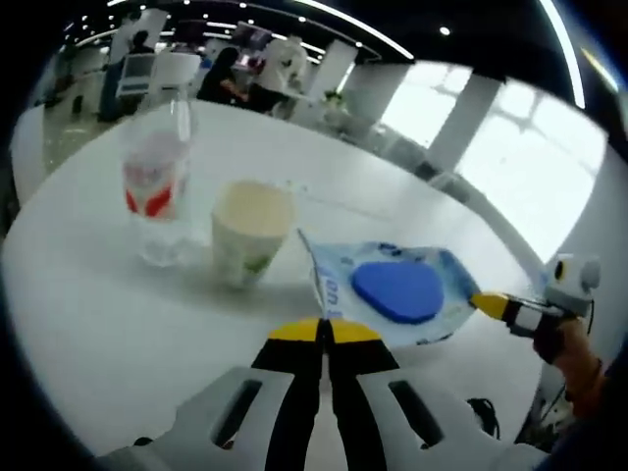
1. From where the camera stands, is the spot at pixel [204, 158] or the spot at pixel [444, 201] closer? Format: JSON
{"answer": "spot at pixel [204, 158]"}
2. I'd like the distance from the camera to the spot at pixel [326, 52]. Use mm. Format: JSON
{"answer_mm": 3704}
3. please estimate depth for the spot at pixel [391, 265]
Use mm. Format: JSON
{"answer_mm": 196}
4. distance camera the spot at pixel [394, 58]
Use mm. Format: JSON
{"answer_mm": 3341}
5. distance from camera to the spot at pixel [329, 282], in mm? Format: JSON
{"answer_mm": 145}
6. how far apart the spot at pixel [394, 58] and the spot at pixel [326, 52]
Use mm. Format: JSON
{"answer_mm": 1654}
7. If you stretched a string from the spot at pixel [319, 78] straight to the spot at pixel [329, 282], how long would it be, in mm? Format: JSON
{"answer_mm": 5375}
